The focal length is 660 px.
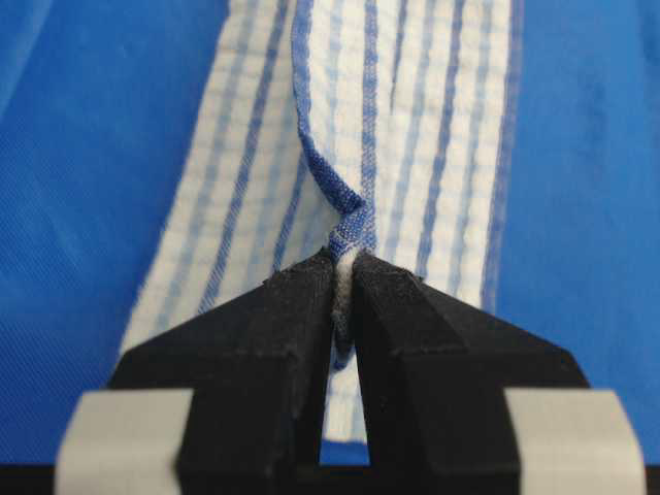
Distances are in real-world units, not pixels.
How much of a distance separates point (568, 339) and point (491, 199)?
65mm

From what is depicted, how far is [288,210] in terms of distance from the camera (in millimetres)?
266

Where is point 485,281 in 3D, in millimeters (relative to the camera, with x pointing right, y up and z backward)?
(65, -14, -261)

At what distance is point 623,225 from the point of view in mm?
274

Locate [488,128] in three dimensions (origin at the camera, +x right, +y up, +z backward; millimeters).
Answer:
(74, 52, -288)

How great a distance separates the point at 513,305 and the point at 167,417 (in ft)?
0.690

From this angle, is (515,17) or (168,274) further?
(515,17)

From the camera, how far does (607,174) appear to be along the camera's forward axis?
0.282 metres

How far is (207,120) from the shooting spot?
0.936 ft

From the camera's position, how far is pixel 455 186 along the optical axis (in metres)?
0.278

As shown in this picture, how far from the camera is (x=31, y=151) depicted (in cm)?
27.7

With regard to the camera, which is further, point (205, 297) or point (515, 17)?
point (515, 17)

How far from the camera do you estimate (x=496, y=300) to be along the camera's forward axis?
258mm

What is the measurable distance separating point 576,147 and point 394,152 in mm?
80

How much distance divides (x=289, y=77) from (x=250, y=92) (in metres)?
0.019

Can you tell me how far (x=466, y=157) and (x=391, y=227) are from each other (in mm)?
48

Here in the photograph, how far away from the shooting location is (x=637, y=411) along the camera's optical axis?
24.3cm

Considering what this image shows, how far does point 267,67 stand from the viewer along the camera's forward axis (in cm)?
29.5

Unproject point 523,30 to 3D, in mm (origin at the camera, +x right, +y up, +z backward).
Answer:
(95, 101, -307)

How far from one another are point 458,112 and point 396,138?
3.1 centimetres
